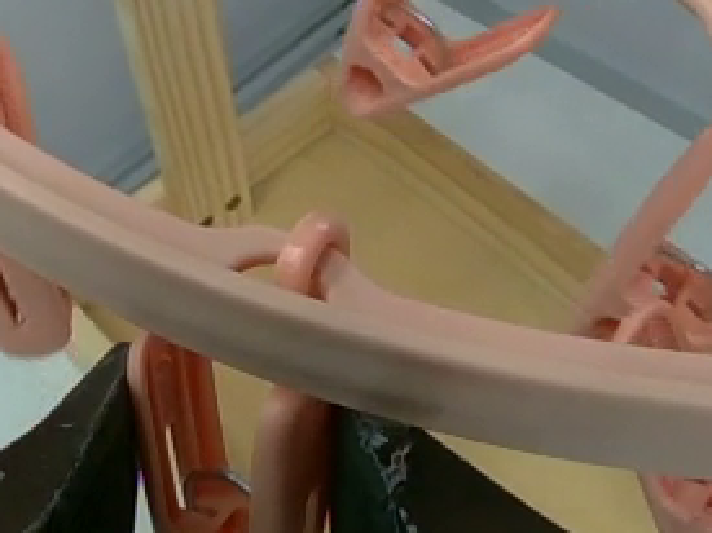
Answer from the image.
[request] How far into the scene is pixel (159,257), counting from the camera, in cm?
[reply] Looks like 9.9 cm.
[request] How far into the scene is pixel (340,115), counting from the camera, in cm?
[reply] Looks like 63.3 cm.
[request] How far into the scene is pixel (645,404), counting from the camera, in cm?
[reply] Looks like 10.0 cm.
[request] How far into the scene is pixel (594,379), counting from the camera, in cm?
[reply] Looks like 9.9 cm.
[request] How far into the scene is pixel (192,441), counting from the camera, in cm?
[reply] Looks like 12.6 cm.
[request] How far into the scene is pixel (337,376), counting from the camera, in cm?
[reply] Looks like 10.4 cm.
